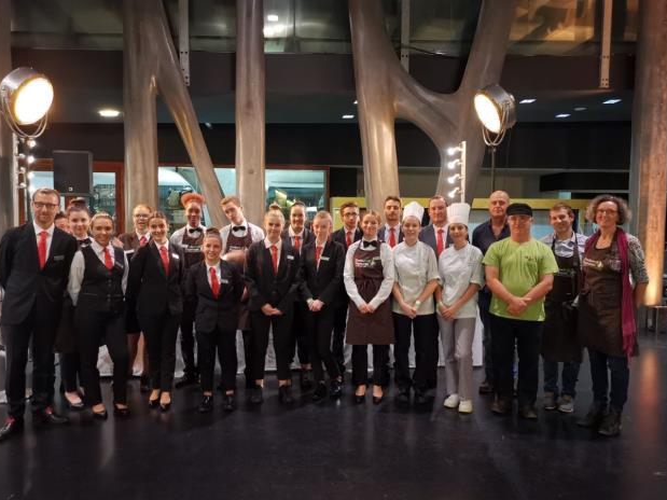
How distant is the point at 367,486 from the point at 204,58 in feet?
19.3

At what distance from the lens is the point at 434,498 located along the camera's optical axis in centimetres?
257

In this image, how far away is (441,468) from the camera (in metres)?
2.90

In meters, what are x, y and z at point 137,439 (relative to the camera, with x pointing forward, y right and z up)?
(3.25, -1.24, -1.20)

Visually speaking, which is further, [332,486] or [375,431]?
[375,431]

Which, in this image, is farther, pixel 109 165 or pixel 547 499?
pixel 109 165

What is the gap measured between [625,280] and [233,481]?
2.61 meters

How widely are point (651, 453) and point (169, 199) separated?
8094mm

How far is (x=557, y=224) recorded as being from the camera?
364 cm

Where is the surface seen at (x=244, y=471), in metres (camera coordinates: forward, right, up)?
(2.84, -0.49, -1.22)

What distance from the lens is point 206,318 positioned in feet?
12.1

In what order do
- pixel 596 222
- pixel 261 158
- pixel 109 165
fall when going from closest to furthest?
pixel 596 222
pixel 261 158
pixel 109 165

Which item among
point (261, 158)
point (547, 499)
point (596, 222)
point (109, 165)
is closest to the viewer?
point (547, 499)

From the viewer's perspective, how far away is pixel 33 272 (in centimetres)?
326

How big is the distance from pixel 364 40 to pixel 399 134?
2.93 m

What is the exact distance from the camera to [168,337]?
370 cm

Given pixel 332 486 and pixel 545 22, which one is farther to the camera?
pixel 545 22

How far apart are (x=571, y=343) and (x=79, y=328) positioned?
3367mm

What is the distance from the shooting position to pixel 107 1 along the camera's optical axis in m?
7.18

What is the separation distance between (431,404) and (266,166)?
620 centimetres

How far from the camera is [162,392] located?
148 inches

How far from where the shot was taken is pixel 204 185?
6550 millimetres

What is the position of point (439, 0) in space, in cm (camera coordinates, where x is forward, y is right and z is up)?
(748, 153, 362)
